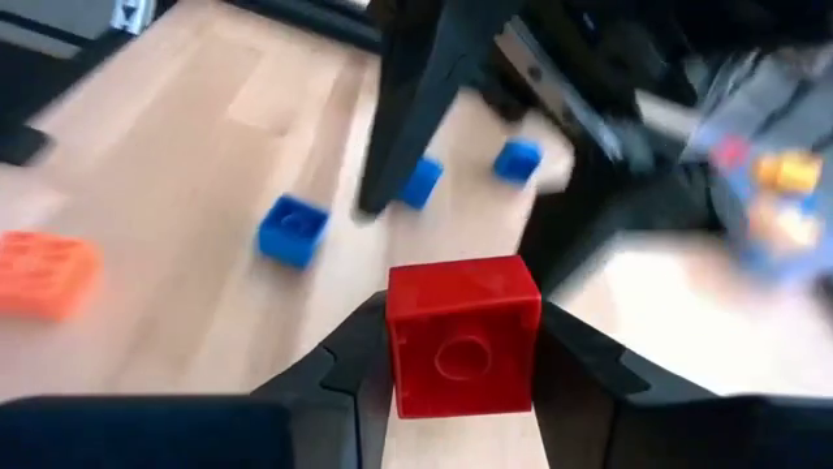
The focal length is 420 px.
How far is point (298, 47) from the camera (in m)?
0.420
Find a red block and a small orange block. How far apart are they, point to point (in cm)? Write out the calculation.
Red block: at (464, 304), depth ≈ 8.4 cm
Small orange block: at (47, 261), depth ≈ 18.3 cm
Gap across the image ≈ 17.1 cm
Depth gap = 18.3 - 8.4 = 9.9 cm
Straight-line distance = √(gap across the image² + depth gap²) = √(17.1² + 9.9²) = 19.8 cm
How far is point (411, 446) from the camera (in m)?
0.207
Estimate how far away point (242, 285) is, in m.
0.231
